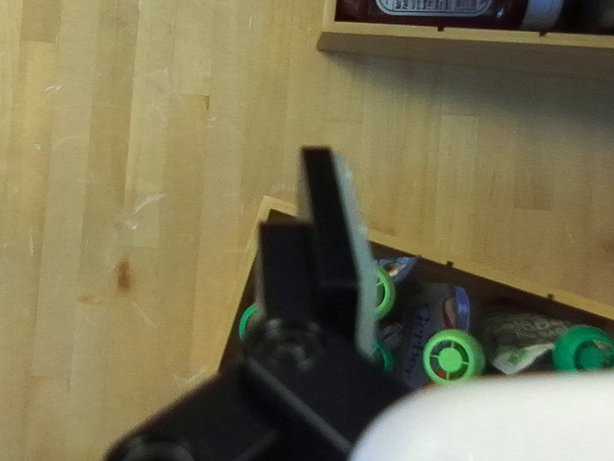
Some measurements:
At what distance from the camera does pixel column 192, row 454 appear (cm)? Round it. -> 11
What is the distance between the camera and pixel column 66, row 310 (cm)? Round it. -> 63
Is pixel column 298, row 55 more than 50 cm from where the picture was taken? -> Yes.
Is pixel column 181, row 452 less than 30 cm out from the lens? -> Yes.
